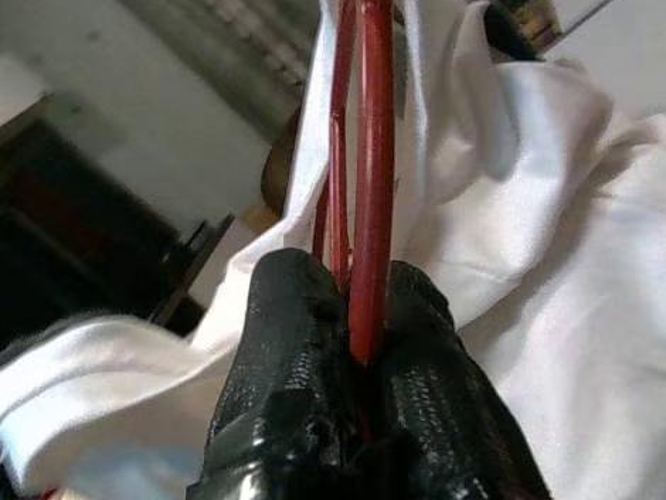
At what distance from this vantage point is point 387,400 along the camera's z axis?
0.207ft

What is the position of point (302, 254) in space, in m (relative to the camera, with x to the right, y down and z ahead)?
(-0.005, 0.001, 0.085)

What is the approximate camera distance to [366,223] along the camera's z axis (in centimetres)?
6.4

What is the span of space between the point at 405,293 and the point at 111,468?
0.472 ft

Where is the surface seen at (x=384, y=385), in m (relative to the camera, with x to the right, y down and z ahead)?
(0.006, 0.015, 0.065)

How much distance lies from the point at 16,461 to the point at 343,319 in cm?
14.1

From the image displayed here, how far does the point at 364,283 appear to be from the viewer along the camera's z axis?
0.219 ft

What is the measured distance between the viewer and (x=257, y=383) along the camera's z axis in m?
0.061

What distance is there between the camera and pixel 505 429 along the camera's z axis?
6.3cm

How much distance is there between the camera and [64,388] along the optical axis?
169mm

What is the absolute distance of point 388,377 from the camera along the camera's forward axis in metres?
0.065

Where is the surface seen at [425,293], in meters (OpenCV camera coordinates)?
(0.013, 0.006, 0.080)

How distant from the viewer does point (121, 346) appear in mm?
184

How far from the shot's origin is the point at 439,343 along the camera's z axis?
0.069 meters
